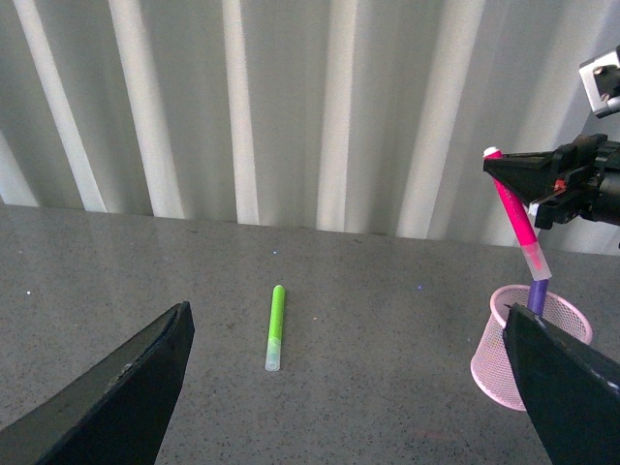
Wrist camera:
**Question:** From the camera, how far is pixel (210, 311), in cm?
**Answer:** Approx. 50.1cm

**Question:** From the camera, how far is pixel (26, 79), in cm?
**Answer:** Approx. 61.4cm

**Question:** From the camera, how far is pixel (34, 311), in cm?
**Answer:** Approx. 48.7cm

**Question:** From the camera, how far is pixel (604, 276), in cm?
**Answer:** Approx. 61.2cm

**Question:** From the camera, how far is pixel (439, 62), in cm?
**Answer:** Approx. 53.0cm

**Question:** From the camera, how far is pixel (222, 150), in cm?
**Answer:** Approx. 66.6cm

